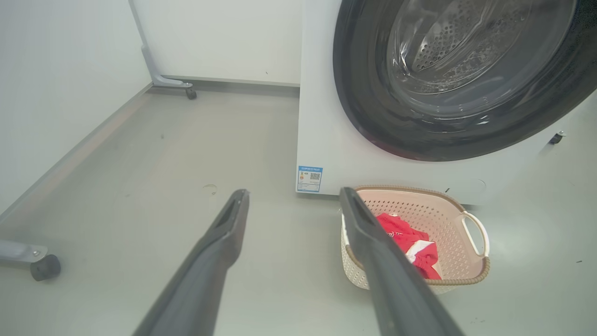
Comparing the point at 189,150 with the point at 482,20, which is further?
the point at 189,150

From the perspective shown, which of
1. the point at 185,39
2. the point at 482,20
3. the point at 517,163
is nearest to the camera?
the point at 482,20

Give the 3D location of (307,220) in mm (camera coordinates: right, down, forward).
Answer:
(22, 125, 685)

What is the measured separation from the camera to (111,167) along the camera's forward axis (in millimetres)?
818

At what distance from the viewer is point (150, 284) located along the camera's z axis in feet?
1.768

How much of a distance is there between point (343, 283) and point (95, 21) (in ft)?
4.012

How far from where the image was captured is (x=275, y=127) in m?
1.027

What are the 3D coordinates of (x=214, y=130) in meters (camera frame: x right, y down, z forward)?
(-0.374, -0.210, 0.997)

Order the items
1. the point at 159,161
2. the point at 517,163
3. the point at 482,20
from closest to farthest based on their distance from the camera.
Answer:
the point at 482,20, the point at 517,163, the point at 159,161

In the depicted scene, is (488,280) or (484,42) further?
(488,280)

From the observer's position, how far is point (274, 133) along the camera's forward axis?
995 millimetres

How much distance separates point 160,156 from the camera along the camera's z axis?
0.868 metres

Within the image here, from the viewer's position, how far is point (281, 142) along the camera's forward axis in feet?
3.124

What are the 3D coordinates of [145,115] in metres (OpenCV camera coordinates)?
(-0.734, -0.299, 1.066)

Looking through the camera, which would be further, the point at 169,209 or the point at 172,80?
the point at 172,80

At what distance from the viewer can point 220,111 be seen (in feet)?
3.656

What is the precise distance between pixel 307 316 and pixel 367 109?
1.527 ft

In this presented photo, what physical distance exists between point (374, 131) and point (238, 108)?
2.752 ft

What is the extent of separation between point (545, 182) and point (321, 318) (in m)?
1.004

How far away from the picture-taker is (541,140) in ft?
1.660

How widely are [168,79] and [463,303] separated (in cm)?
152.7

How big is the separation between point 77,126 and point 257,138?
65.6 cm

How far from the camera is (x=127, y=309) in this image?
49.7cm
